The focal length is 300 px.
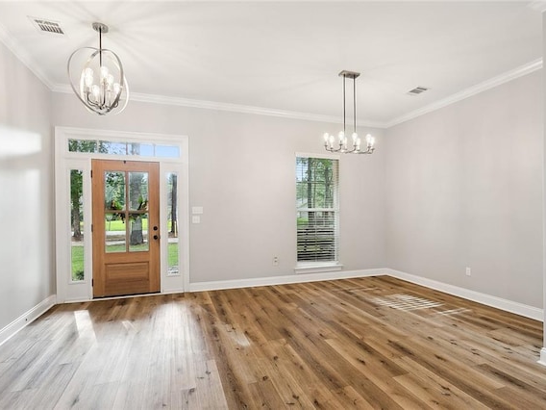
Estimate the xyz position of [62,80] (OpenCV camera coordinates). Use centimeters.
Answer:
(-288, -170, 422)

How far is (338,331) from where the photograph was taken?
328 centimetres

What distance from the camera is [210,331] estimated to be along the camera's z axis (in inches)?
130

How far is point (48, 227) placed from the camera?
4200mm

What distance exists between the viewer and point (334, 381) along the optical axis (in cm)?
232

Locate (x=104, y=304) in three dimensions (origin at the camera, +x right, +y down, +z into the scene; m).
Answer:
(-2.36, 1.40, 4.32)

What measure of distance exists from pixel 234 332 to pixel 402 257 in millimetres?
3843

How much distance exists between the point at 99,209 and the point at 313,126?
3.87 meters

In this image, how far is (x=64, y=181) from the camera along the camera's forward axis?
443 centimetres

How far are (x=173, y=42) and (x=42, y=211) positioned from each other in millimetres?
2774

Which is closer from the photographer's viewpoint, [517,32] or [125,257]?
[517,32]

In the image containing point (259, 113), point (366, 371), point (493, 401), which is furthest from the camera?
point (259, 113)

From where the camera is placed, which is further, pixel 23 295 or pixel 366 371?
pixel 23 295

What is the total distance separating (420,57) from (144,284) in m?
4.91

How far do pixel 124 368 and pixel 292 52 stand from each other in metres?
3.50

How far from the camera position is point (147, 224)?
479 centimetres

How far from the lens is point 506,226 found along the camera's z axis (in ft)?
12.9

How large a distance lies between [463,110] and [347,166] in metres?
2.12

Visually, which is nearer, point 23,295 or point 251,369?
point 251,369

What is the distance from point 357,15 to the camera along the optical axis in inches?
108

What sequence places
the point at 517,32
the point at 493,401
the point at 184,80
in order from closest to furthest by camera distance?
the point at 493,401, the point at 517,32, the point at 184,80

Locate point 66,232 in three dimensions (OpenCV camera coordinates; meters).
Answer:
(-2.96, 0.39, 4.43)

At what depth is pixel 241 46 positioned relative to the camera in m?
3.28
